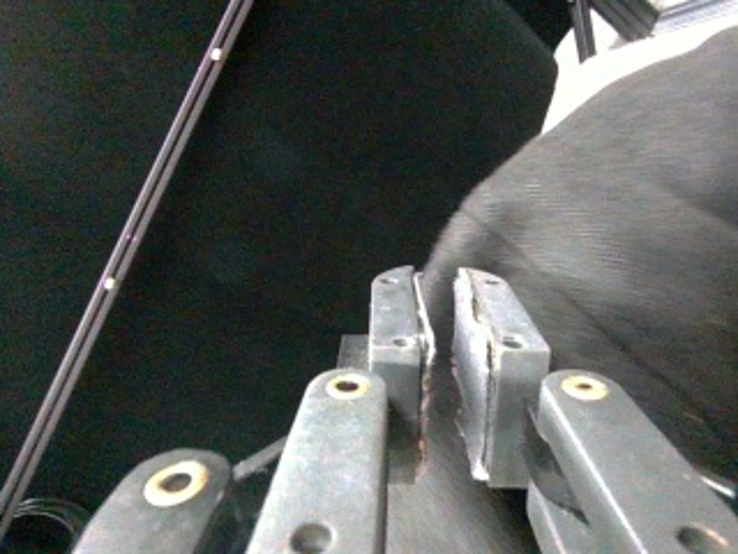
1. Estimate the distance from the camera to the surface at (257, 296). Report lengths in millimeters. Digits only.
1216
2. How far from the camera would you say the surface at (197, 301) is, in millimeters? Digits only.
1176
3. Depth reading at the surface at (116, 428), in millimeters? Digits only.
1188
